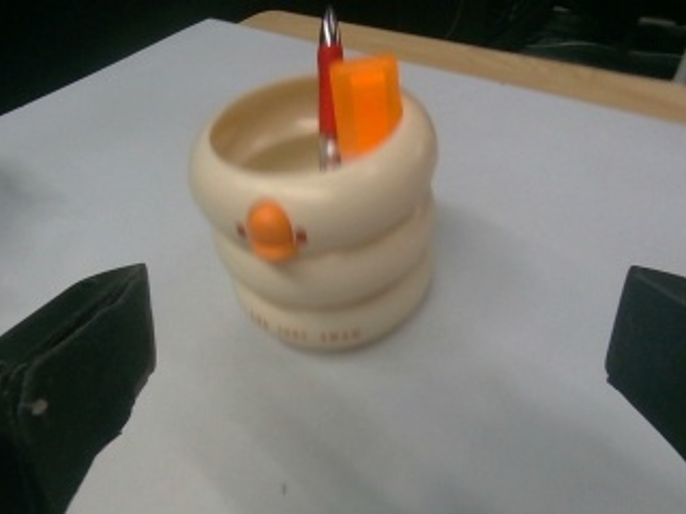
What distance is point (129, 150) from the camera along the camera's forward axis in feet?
1.237

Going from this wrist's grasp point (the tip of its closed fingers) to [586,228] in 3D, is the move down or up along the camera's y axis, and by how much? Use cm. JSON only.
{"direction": "up", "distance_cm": 2.3}

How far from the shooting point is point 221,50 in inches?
19.94

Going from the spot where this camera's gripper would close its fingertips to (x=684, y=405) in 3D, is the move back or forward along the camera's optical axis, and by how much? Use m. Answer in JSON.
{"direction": "back", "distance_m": 0.040}

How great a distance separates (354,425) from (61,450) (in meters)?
0.151

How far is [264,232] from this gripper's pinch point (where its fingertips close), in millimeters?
59

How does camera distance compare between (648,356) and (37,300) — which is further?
(37,300)

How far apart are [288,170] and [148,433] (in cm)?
14.0

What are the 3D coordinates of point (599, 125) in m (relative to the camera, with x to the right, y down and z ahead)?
(0.179, -0.092, 0.329)

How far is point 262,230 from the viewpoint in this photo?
0.521ft

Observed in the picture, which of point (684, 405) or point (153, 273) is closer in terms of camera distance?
point (684, 405)

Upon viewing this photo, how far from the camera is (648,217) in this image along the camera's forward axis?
26.2 centimetres

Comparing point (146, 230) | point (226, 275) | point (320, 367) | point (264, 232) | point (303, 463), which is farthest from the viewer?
point (146, 230)

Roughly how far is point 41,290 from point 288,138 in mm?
180

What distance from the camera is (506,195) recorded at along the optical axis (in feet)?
0.945

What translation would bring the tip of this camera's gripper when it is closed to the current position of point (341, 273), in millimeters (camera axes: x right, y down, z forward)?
(-7, 0, 67)

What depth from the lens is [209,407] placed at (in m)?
0.210

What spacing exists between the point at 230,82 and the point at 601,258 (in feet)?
1.177

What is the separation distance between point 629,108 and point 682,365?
1.221 ft

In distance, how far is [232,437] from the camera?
200mm

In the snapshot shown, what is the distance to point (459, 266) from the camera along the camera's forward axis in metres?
0.252

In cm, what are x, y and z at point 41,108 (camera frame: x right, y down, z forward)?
(-30.1, -14.9, 45.5)

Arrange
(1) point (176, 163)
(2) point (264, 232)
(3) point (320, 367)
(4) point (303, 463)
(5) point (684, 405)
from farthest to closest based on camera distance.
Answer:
1. (1) point (176, 163)
2. (3) point (320, 367)
3. (4) point (303, 463)
4. (2) point (264, 232)
5. (5) point (684, 405)

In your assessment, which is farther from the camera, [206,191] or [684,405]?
[206,191]

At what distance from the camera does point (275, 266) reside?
0.181 m

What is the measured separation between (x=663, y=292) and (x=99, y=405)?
0.293 feet

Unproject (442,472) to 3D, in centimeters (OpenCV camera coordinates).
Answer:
(3.9, 8.4, 18.1)
